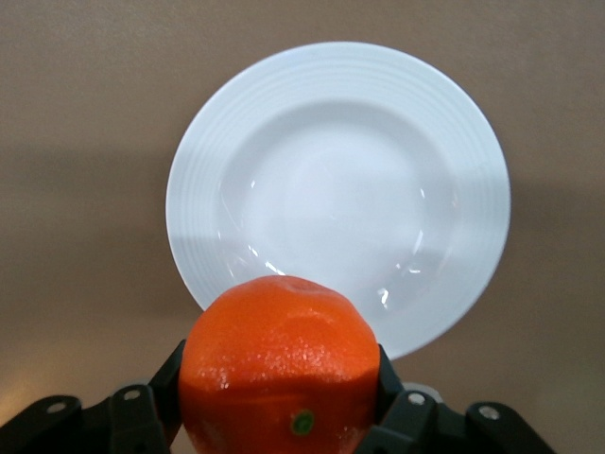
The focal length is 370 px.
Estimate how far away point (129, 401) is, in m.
0.107
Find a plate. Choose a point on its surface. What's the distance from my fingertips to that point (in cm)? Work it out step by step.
Where the fingertips would meet: pixel (282, 369), depth ~ 16.4 cm
Plate: pixel (341, 167), depth ~ 24.5 cm
Forward = object depth - fingertip depth = 24.5 - 16.4 = 8.1 cm
Right of the fingertips ~ 3.5 cm
Down from the fingertips ~ -10.4 cm
Straight-line distance = sqrt(forward**2 + right**2 + down**2) = sqrt(8.1**2 + 3.5**2 + (-10.4)**2) = 13.6 cm
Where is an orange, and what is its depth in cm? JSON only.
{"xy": [278, 378], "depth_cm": 10.7}
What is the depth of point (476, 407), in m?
0.106
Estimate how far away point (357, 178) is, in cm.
24.7
